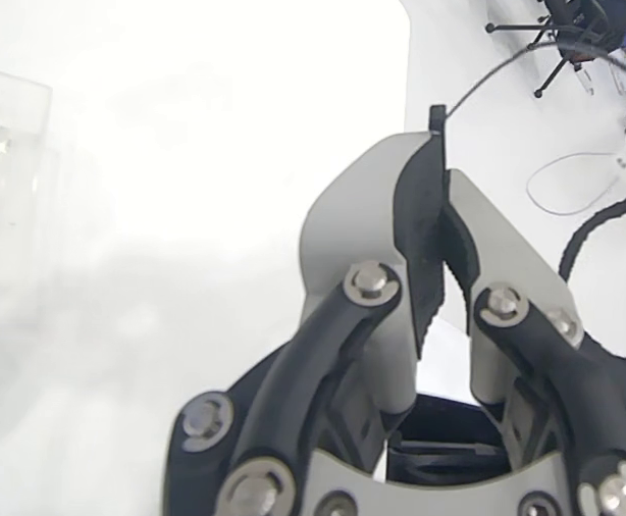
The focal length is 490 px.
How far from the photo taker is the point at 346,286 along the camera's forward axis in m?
0.09

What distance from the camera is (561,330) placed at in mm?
82

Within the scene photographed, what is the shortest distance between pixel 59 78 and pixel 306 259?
0.26 meters

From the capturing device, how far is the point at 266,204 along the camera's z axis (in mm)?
366

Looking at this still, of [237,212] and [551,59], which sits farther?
[551,59]

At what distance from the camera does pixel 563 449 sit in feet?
0.21

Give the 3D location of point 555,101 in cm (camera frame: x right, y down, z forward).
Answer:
(162.1, -104.4, 296.9)

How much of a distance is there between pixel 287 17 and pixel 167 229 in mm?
240

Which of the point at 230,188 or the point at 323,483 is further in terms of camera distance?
the point at 230,188

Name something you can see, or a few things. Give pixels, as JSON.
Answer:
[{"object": "zip tie", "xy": [488, 74]}]

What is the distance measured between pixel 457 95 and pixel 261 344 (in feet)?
6.70

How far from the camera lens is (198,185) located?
33.3cm

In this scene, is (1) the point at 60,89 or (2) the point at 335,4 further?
(2) the point at 335,4

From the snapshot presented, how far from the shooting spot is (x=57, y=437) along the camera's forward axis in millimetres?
256

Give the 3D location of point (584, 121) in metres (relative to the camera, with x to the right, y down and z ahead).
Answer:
(2.008, -0.991, 3.239)

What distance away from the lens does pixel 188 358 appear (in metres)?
0.30

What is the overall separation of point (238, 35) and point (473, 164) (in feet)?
6.06

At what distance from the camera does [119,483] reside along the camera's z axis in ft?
0.88
